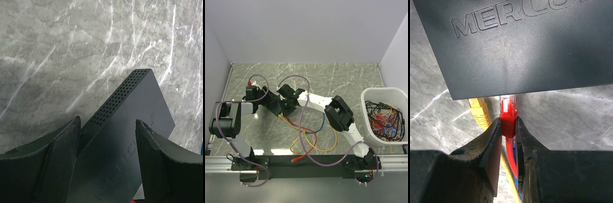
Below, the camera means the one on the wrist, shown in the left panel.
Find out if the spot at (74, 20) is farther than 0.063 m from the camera Yes
